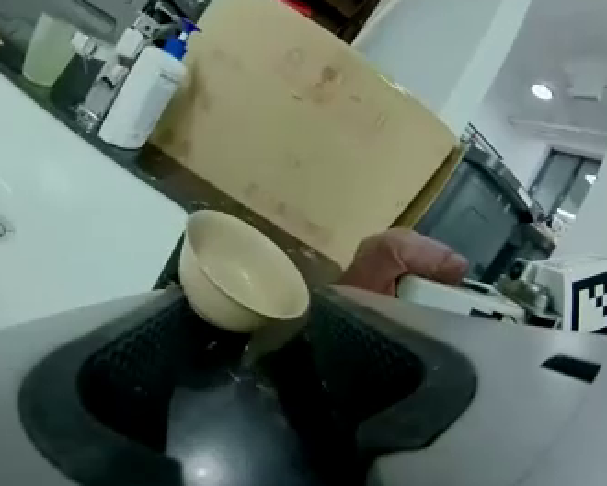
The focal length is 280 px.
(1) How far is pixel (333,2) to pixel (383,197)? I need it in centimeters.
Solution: 184.9 cm.
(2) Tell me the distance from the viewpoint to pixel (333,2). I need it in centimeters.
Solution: 150.6 cm.
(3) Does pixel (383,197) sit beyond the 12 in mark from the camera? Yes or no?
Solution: Yes.
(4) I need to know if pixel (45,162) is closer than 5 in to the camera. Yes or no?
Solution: No.
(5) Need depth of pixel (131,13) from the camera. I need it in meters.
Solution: 0.444 m.
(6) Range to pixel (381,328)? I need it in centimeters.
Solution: 7.6 cm.
